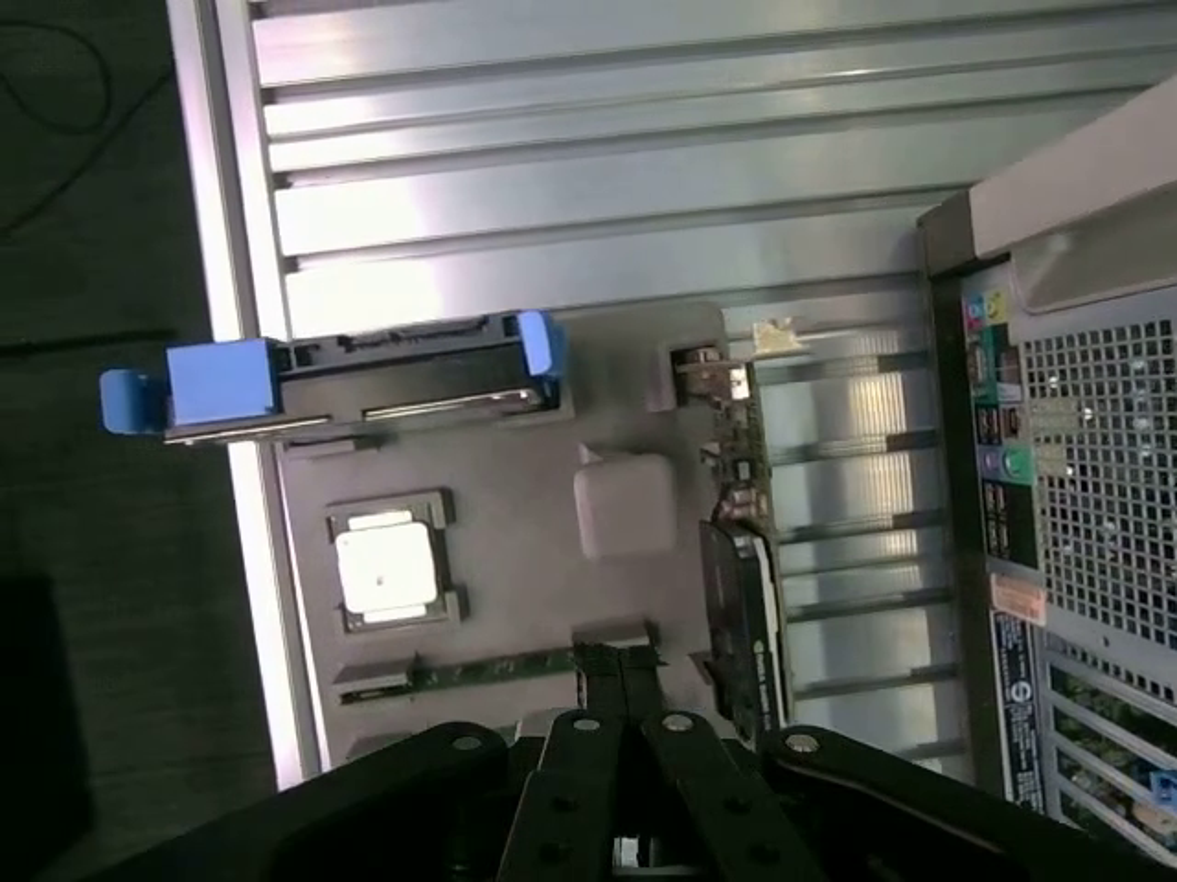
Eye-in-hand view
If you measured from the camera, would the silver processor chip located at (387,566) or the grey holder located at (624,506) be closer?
the grey holder

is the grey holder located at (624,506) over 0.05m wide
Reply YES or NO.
NO

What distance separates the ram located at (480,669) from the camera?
0.338m

